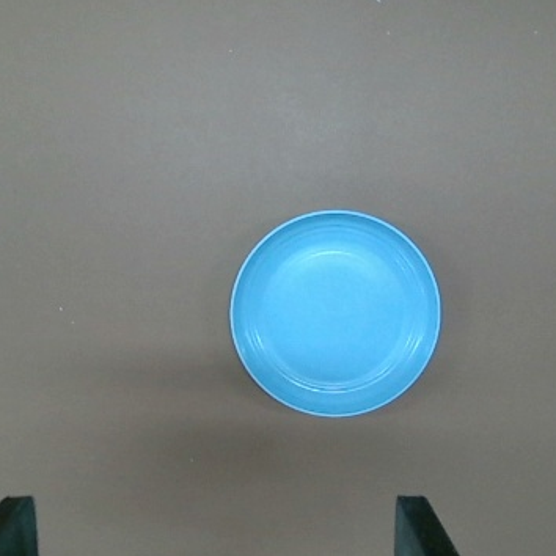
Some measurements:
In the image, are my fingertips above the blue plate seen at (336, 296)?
No.
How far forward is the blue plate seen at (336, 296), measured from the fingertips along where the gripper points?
0.429m more.
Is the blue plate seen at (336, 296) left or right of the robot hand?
Right!
